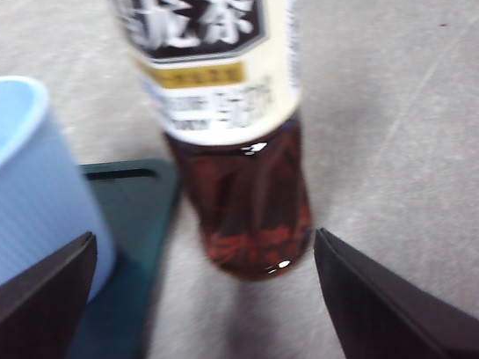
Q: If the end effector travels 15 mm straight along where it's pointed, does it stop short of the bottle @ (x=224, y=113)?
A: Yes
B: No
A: A
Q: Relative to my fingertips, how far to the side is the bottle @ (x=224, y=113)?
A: 6 mm to the right
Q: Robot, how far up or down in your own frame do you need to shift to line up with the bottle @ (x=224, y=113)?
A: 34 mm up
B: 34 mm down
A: A
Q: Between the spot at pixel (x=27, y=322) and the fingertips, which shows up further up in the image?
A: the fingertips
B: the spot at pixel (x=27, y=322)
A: A
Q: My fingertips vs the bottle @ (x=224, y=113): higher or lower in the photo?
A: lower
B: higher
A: A
